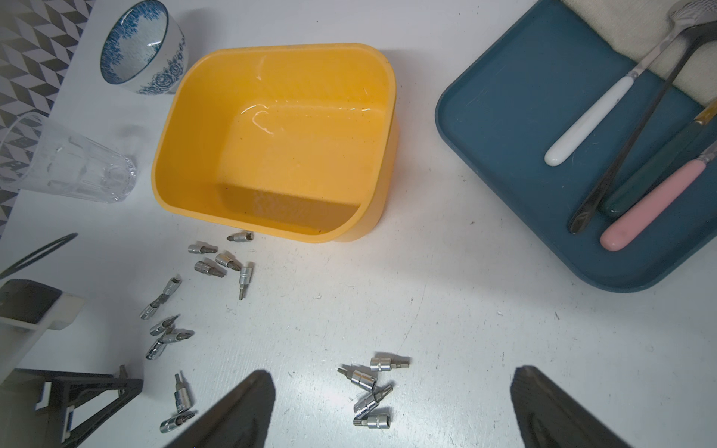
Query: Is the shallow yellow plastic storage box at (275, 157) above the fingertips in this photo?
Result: yes
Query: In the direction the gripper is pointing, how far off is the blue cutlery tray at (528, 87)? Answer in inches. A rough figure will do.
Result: 8
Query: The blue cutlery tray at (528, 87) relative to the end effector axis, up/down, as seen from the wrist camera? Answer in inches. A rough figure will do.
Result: up by 4
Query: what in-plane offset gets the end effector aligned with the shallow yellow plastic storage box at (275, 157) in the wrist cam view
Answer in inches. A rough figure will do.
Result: left by 4, up by 1
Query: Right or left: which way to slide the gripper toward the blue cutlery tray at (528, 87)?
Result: right
